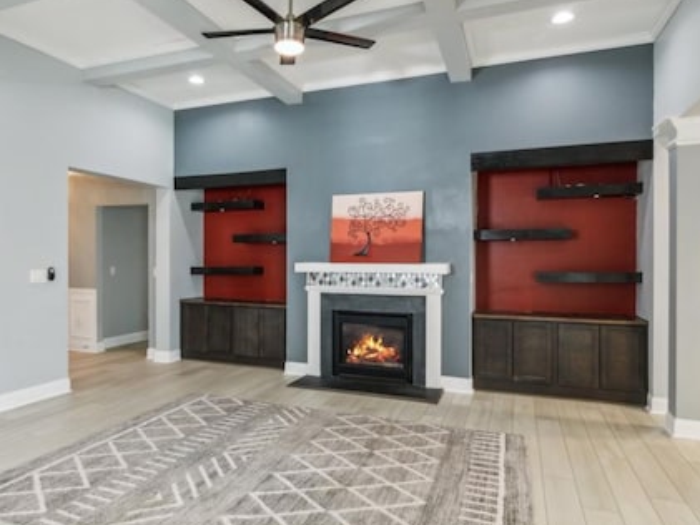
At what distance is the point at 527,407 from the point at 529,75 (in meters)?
3.26

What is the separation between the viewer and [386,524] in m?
2.52

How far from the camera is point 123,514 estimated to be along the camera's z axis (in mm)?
2472

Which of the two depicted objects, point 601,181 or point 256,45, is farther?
point 601,181

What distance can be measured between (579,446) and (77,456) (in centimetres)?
365

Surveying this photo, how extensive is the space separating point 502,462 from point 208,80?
15.7ft

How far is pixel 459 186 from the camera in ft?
17.1

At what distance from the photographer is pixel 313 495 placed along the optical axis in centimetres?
279

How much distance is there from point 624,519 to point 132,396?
4.14 m

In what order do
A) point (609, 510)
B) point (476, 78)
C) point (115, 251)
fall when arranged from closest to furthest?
point (609, 510)
point (476, 78)
point (115, 251)

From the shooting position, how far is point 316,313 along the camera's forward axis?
555 cm

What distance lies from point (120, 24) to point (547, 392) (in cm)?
534

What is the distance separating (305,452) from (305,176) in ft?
11.0

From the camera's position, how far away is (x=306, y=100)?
575cm

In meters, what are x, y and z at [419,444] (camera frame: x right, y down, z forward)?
(0.51, 1.37, 3.65)

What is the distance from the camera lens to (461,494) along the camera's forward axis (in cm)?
288

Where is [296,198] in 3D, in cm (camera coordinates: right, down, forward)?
(-67, -78, 578)

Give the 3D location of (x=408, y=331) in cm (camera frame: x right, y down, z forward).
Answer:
(61, 75, 529)

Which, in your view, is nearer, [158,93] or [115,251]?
[158,93]

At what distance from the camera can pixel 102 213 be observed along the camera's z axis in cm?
700

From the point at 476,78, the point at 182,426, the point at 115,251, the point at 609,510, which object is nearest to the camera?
the point at 609,510

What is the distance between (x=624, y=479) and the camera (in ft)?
10.5

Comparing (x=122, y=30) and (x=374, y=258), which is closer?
(x=122, y=30)
